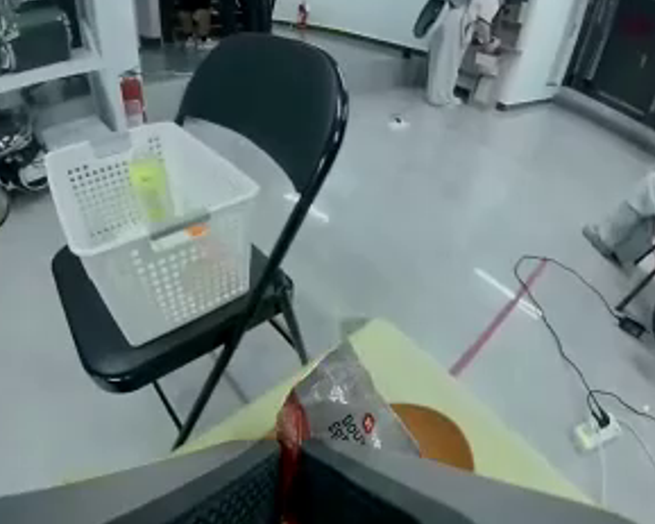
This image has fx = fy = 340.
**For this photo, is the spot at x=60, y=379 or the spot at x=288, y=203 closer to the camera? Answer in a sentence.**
From the camera's viewpoint, the closer of the spot at x=60, y=379 and the spot at x=288, y=203 is the spot at x=60, y=379.

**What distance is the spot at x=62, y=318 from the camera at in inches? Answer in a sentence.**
The camera is separated from the spot at x=62, y=318 by 37 inches.

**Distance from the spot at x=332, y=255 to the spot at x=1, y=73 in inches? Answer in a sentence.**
The Euclidean distance from the spot at x=1, y=73 to the spot at x=332, y=255 measures 65 inches.

